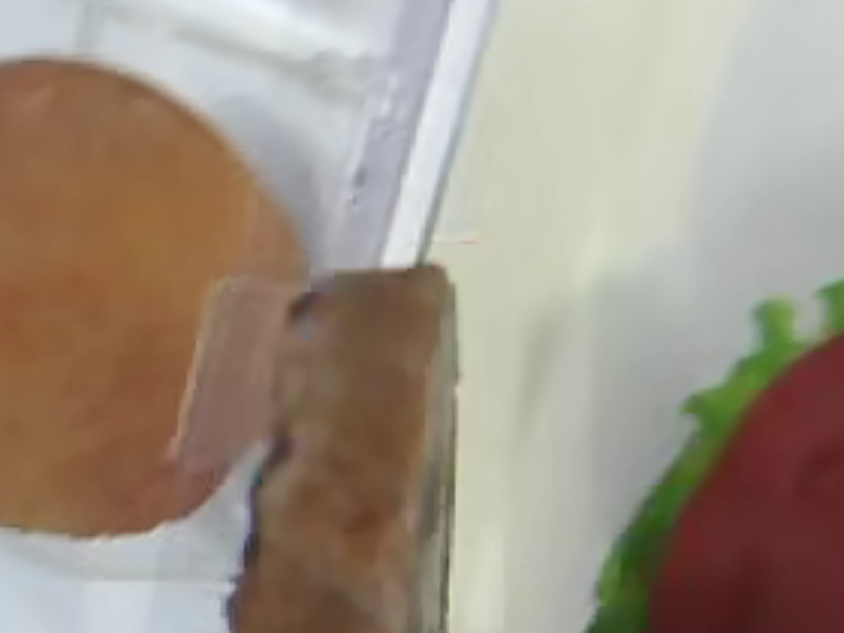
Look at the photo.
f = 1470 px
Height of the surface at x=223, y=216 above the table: 25mm.
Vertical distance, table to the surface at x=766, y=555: 29mm.
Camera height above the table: 158mm.
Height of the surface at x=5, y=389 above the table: 62mm.
